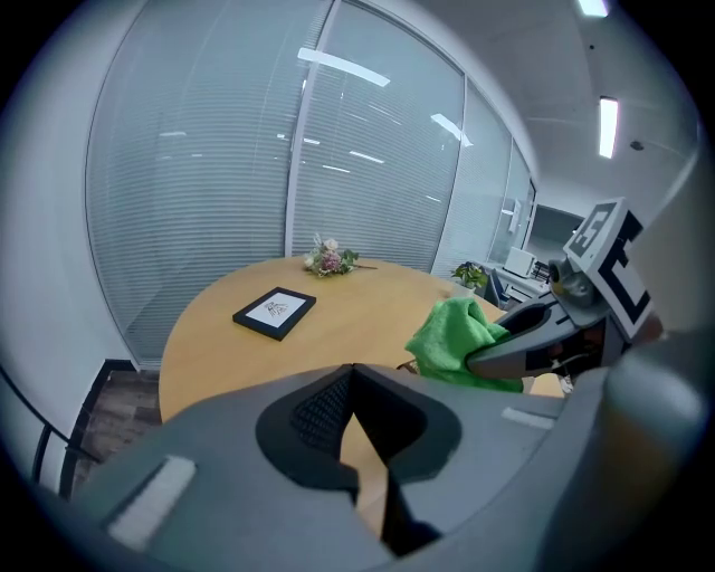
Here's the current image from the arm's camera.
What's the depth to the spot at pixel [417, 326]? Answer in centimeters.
37.1 cm

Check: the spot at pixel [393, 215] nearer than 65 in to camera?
Yes

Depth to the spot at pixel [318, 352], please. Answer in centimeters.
25.8 cm

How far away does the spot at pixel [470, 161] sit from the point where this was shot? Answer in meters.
1.041 m

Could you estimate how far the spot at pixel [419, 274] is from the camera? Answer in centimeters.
79.4 cm

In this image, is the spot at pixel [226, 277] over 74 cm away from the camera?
No

